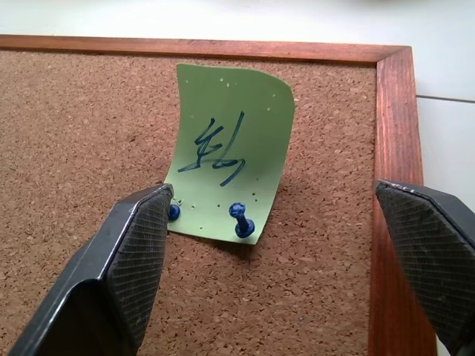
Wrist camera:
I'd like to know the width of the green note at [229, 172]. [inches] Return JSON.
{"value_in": 2.1}

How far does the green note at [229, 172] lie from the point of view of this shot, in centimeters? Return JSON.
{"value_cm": 13.1}

